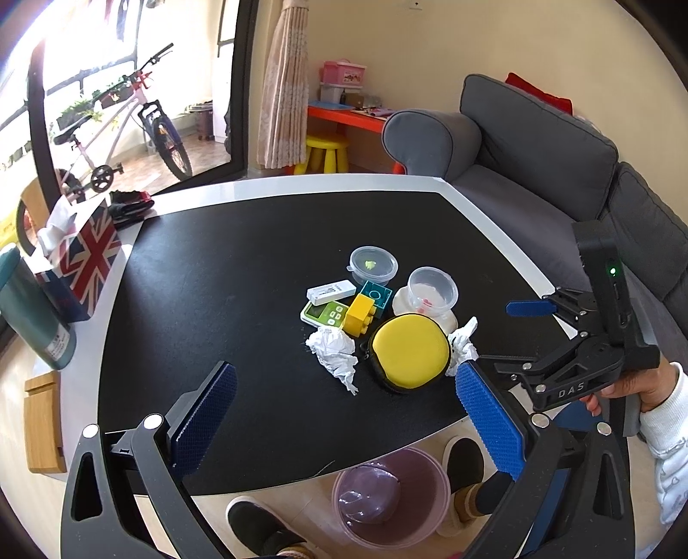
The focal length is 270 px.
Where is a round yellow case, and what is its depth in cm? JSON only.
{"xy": [411, 353], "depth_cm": 23.0}
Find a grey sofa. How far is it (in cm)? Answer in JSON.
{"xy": [538, 164], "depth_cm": 80.2}
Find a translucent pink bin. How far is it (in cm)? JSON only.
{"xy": [389, 495], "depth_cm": 47.9}
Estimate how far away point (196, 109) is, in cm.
164.9
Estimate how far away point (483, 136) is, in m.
0.904
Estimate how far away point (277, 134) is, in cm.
114.3
